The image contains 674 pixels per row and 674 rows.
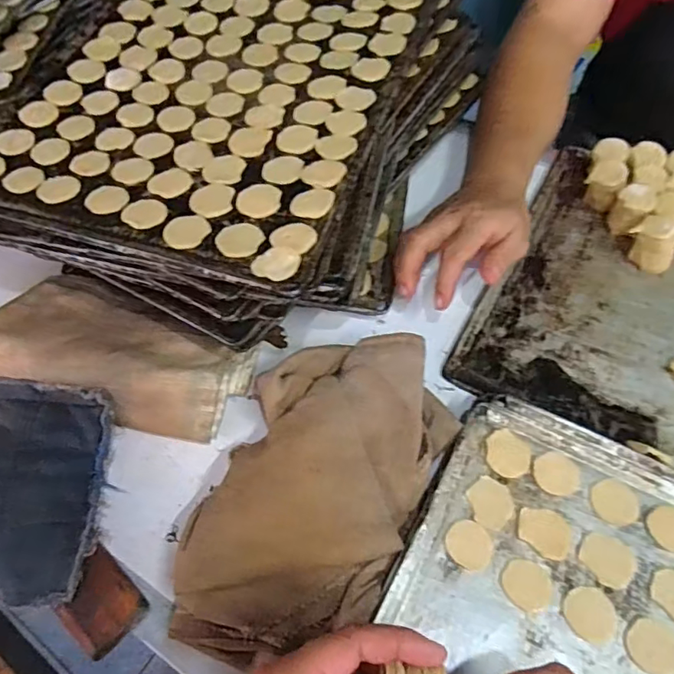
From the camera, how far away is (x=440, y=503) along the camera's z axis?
38.7 centimetres

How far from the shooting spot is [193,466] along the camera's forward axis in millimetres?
422

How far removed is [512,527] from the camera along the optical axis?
38.4 cm

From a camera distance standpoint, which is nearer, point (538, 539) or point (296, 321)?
point (538, 539)

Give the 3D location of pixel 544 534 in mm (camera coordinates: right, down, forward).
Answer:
(141, 137, 381)

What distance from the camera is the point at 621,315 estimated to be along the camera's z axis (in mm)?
506

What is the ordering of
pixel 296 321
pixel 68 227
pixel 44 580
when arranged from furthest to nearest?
pixel 296 321 → pixel 68 227 → pixel 44 580

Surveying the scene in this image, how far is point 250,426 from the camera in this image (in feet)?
1.462

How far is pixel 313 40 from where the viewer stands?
0.534m

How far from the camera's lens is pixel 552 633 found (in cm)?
35.0

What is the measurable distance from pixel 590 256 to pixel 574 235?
0.090ft

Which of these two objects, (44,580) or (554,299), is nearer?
(44,580)

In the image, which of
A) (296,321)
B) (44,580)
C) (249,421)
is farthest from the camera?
(296,321)

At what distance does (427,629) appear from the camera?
1.134 ft

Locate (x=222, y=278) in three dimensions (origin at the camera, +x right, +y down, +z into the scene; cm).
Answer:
(-7.9, -4.0, 36.4)

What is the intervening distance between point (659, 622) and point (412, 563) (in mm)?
155

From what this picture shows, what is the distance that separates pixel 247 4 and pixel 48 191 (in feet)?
1.005

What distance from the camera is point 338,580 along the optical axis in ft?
1.185

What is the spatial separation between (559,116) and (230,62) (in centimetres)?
34.6

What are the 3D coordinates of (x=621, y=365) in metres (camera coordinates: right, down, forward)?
(0.238, 0.025, 0.478)

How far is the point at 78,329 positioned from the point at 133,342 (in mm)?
45

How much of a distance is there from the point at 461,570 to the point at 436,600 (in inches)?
1.06

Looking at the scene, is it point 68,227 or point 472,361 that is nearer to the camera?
point 68,227
